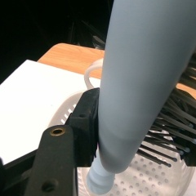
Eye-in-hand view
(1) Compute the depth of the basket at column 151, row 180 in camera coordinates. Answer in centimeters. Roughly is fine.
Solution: 20 cm
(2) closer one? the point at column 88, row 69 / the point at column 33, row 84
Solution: the point at column 88, row 69
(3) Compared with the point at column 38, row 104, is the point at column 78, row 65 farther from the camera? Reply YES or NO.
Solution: YES
